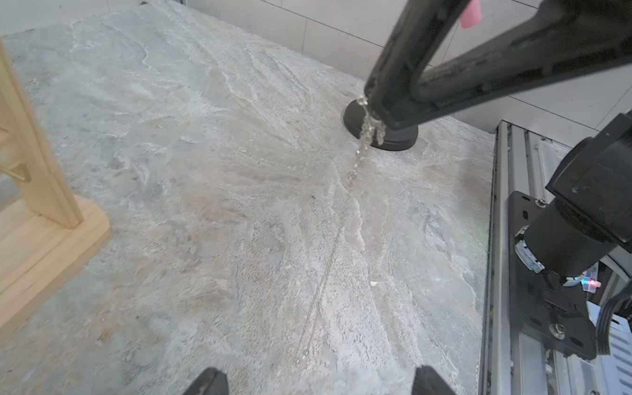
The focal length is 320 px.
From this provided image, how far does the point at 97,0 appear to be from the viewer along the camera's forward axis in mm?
574

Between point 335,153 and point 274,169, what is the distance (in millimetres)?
88

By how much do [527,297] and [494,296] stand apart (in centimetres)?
3.0

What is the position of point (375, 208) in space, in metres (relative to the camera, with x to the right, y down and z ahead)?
(0.067, 0.013, 0.353)

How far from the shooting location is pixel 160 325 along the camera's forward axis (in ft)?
0.747

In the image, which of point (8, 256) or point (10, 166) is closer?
point (10, 166)

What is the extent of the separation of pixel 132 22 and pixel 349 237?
53.3 cm

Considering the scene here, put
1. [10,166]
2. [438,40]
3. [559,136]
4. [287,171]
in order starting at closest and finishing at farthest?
[438,40] → [10,166] → [287,171] → [559,136]

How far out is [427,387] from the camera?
0.080 meters

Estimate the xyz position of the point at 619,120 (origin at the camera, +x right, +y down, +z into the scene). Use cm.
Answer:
(23.6, -5.6, 24.0)

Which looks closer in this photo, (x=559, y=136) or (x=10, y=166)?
(x=10, y=166)

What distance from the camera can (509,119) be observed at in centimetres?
56.4

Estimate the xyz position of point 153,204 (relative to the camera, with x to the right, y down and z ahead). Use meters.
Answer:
(-0.151, 0.006, 0.299)

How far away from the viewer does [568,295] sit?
0.299 meters

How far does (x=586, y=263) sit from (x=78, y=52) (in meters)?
0.658

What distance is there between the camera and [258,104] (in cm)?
45.4

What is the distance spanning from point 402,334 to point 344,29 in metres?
0.527

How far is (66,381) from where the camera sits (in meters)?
0.196

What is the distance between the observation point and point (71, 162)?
0.315 meters

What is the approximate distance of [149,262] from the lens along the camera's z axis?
0.846 feet

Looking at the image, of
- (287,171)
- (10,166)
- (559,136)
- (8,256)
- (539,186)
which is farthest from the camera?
(559,136)

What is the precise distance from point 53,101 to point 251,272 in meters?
0.315

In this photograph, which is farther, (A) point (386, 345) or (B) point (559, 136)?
(B) point (559, 136)
